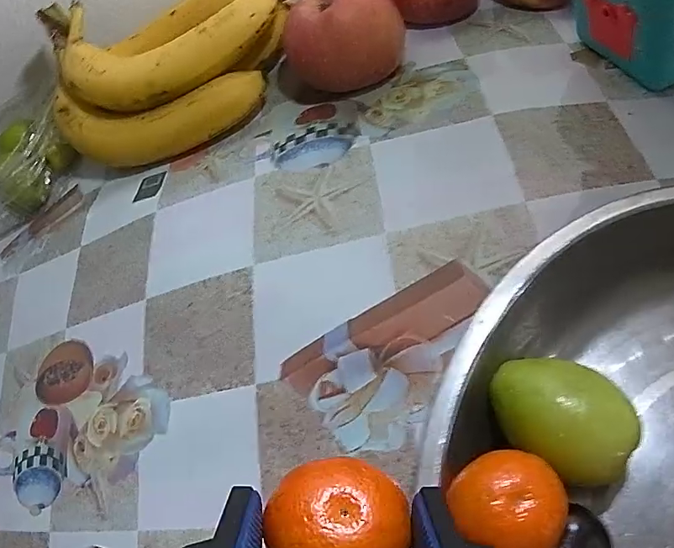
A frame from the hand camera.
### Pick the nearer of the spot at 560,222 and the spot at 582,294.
spot at 582,294

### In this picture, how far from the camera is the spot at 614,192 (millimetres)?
214

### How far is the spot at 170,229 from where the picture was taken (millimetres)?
294

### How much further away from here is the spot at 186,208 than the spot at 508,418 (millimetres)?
145

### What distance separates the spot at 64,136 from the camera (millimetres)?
345

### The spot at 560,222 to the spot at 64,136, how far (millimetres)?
341

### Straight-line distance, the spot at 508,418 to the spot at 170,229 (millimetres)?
219

